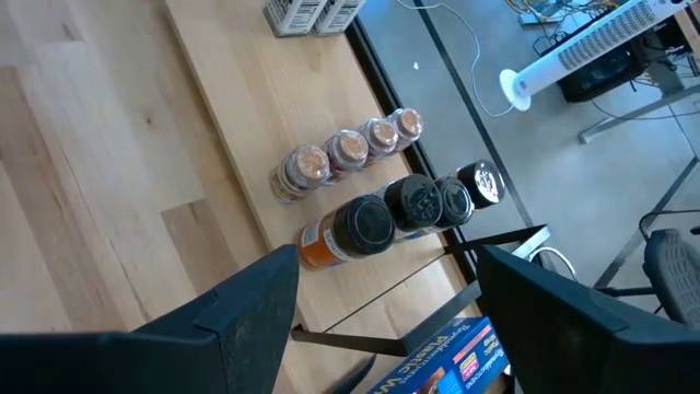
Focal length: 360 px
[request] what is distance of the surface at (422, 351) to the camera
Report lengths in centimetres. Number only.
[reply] 40.1
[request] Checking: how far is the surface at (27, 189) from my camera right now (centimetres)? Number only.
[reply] 27.9
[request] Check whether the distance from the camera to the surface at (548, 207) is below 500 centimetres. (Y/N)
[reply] Y
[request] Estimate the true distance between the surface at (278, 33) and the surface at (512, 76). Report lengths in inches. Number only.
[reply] 92.7
